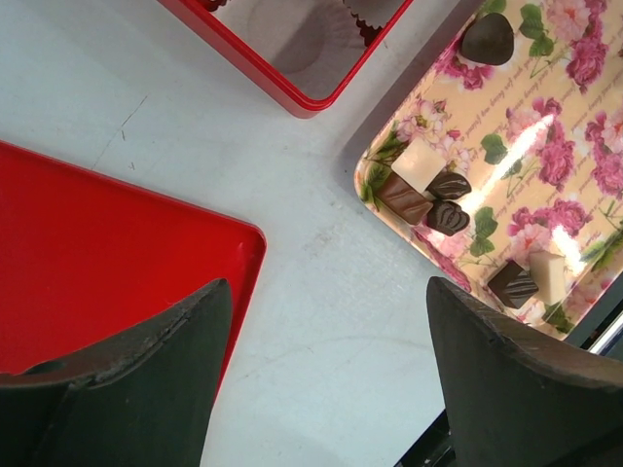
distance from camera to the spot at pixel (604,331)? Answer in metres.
~0.330 metres
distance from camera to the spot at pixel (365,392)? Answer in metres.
~0.317 metres
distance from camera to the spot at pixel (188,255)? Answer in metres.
~0.282 metres
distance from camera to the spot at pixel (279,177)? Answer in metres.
~0.280 metres
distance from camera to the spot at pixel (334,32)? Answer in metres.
~0.261 metres
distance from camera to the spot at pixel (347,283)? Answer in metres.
~0.299 metres
